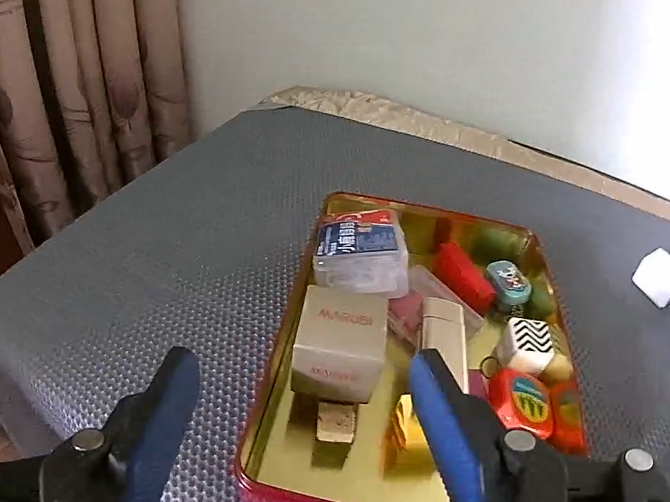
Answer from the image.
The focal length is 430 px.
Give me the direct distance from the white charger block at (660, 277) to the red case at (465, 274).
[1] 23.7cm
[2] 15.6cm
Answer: 1
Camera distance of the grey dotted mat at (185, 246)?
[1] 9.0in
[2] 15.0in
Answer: 2
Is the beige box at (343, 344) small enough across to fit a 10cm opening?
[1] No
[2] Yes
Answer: 2
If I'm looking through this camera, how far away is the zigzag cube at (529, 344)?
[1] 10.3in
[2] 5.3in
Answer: 1
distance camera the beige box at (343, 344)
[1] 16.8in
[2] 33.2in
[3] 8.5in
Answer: 3
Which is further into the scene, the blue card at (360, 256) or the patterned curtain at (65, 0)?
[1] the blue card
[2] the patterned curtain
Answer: 2
